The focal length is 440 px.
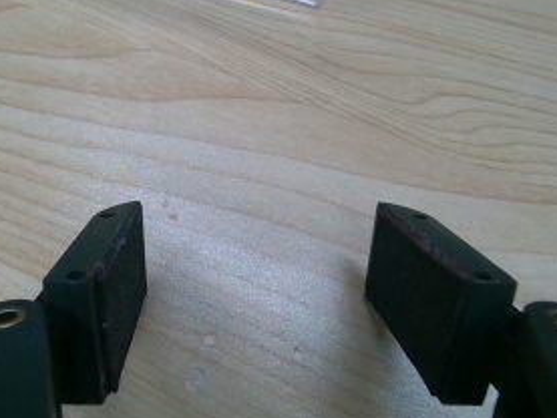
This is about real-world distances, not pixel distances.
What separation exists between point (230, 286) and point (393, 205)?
1.79 inches

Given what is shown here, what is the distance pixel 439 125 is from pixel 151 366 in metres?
0.115

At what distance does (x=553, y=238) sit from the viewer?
0.134 meters

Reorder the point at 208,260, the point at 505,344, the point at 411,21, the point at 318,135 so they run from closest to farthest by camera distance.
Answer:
the point at 505,344
the point at 208,260
the point at 318,135
the point at 411,21

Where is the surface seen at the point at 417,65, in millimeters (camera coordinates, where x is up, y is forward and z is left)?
(51, 163, -48)

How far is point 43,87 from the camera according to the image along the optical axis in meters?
0.139

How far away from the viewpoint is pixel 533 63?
169 millimetres

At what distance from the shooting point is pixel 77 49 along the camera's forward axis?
149mm

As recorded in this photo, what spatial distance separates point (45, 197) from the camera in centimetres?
11.9

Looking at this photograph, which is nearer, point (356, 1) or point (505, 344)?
point (505, 344)

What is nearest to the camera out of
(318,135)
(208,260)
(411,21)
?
(208,260)

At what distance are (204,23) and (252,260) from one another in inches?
3.78

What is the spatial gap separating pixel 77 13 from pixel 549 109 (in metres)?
0.171

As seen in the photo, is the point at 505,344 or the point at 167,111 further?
the point at 167,111

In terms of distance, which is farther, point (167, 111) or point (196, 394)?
point (167, 111)

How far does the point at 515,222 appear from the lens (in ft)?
0.444

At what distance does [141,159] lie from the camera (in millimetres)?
130

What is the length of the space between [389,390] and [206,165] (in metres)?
0.078

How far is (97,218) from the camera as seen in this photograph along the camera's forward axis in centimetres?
8.5

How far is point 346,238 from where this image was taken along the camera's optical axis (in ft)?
0.412

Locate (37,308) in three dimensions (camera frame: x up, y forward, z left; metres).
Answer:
(-0.015, 0.061, 0.036)

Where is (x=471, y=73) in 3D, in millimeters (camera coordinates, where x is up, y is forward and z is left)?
(47, 164, -67)

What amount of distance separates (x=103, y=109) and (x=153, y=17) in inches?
1.86
